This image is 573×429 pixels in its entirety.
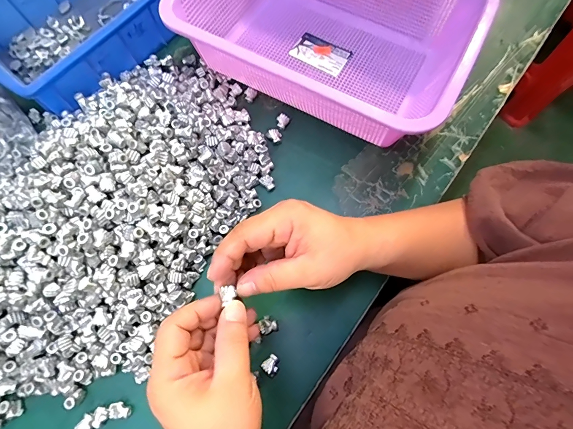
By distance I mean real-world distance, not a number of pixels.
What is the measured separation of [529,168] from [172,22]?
1.205 feet

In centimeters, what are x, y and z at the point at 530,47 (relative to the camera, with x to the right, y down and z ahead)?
(30.8, -21.1, 42.1)

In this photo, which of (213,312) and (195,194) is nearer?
(213,312)

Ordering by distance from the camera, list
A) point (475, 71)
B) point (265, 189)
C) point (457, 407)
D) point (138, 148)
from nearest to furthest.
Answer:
point (457, 407) < point (138, 148) < point (265, 189) < point (475, 71)

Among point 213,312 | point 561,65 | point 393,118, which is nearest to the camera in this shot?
point 213,312

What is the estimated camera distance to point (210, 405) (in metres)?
0.199

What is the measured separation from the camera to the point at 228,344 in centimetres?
21.5

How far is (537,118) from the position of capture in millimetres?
1167

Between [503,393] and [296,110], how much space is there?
31.9cm

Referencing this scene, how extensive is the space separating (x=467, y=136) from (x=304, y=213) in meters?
0.262

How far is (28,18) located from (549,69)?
129.1cm

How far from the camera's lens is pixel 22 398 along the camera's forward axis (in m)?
0.305

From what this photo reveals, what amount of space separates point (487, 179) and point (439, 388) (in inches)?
8.01

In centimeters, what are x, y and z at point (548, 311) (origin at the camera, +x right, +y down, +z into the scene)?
(13.9, 5.1, 17.7)

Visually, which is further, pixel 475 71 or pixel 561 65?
pixel 561 65

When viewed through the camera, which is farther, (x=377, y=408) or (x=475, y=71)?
(x=475, y=71)

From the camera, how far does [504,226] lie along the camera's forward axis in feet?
0.876

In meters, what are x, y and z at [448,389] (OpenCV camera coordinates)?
(0.088, 0.095, 0.182)

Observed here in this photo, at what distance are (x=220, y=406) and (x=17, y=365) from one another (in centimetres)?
22.9

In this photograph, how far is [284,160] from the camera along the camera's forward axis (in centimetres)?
38.2

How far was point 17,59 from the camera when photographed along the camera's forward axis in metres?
0.422

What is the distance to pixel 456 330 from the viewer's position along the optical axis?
19.8 cm

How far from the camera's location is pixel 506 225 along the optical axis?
0.266m
